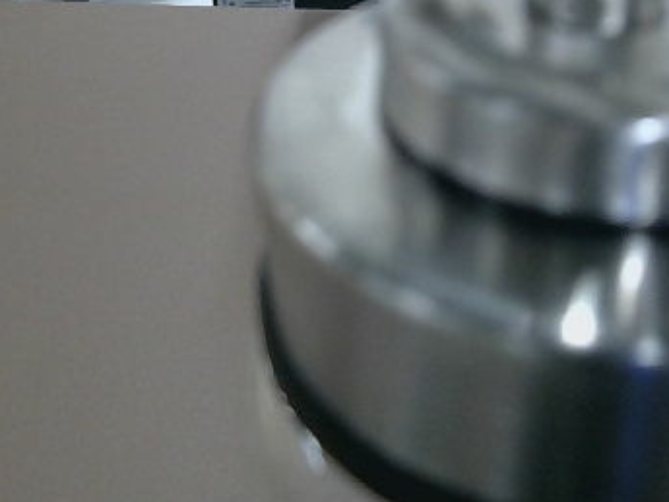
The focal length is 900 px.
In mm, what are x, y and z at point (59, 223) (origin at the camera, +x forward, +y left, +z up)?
(382, 111, 12)

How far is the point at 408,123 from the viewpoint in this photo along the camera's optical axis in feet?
0.967

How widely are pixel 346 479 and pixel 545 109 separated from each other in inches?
4.95

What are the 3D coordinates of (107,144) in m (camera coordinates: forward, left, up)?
(0.420, 0.102, 0.049)

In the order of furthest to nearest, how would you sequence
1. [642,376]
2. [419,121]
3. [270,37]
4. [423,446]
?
[270,37]
[419,121]
[423,446]
[642,376]

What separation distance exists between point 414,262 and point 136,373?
0.119m

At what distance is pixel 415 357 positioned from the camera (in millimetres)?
246

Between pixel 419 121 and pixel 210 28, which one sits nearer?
pixel 419 121

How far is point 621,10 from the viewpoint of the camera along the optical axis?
0.878ft

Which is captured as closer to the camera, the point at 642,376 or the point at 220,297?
the point at 642,376

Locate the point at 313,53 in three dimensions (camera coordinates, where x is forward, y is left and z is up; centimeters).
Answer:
(40.5, 1.0, 8.9)

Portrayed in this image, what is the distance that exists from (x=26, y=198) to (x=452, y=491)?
23.4cm

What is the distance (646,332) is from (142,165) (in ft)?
0.815

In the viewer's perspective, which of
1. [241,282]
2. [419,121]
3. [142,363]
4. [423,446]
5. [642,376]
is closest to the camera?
[642,376]

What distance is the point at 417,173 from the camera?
28.9 centimetres

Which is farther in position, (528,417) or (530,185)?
(530,185)

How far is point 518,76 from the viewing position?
0.272m

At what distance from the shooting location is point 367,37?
0.383m

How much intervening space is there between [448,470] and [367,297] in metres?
0.052

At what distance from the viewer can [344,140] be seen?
321 mm

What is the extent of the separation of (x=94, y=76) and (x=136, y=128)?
0.173 ft

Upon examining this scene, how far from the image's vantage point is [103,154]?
1.361ft

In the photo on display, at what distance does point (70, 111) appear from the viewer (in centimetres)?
43.9
